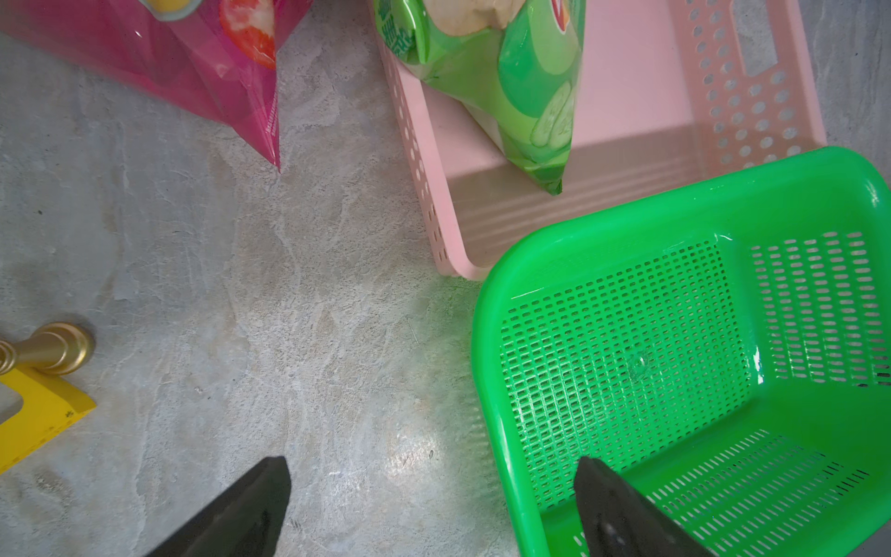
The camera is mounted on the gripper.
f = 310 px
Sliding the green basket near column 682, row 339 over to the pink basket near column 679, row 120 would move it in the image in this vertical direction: up.
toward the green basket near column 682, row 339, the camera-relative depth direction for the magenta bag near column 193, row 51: farther
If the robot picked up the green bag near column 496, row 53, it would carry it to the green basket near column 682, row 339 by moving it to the right in the frame.
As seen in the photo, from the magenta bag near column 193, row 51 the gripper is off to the right.
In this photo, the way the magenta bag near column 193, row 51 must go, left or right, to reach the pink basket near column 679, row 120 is right.
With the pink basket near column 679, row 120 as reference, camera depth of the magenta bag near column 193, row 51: closer.
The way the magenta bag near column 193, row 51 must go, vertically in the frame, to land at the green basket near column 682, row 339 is down.
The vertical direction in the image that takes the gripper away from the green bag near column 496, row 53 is down.
